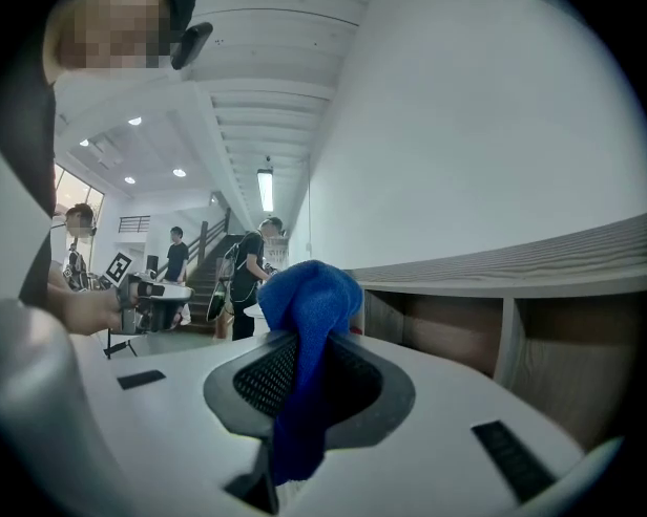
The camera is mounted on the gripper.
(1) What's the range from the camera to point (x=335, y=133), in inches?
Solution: It's 38.0in away.
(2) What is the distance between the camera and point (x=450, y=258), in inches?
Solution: Maybe 11.4in.
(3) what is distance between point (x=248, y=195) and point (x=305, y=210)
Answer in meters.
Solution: 1.501m
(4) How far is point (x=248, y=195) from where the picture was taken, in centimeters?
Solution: The camera is 275.0cm from point (x=248, y=195).
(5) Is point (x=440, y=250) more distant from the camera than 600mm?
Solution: nope
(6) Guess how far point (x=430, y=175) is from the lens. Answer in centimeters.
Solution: The camera is 33.1cm from point (x=430, y=175).
